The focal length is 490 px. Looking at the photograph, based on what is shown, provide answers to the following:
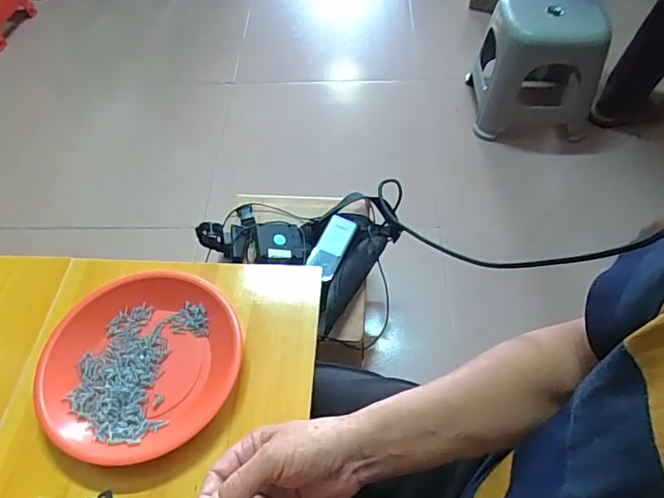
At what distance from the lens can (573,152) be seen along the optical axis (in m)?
1.512

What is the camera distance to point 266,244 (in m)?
0.865

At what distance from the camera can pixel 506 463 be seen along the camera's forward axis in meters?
0.397

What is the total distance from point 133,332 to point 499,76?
1240mm

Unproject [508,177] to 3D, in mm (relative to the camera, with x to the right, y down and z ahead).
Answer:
(539, -218, 1499)

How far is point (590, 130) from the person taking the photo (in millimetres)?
1487

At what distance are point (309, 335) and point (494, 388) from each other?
0.207 meters

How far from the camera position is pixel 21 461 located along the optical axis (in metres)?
0.451

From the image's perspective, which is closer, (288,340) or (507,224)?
(288,340)

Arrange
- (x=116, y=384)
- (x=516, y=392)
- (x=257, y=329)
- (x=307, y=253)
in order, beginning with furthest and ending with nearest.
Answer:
(x=307, y=253) > (x=257, y=329) > (x=116, y=384) > (x=516, y=392)

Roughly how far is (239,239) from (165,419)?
0.478 m

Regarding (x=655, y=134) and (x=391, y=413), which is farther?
(x=655, y=134)

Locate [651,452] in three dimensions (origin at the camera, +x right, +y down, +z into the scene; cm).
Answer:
(16.6, 10.6, 25.5)

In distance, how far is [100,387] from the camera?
0.485m

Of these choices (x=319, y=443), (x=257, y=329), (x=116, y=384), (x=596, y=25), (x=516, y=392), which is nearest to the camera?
(x=319, y=443)

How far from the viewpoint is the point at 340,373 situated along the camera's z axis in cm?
57.7

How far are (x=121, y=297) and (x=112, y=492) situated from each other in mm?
192

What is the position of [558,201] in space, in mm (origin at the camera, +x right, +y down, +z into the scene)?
(701, -146, 1515)

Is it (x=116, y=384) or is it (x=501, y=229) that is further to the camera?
(x=501, y=229)

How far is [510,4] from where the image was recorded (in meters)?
1.368

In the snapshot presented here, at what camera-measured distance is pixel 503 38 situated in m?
1.344

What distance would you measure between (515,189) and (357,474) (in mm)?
1299

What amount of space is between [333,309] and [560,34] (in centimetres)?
110.1
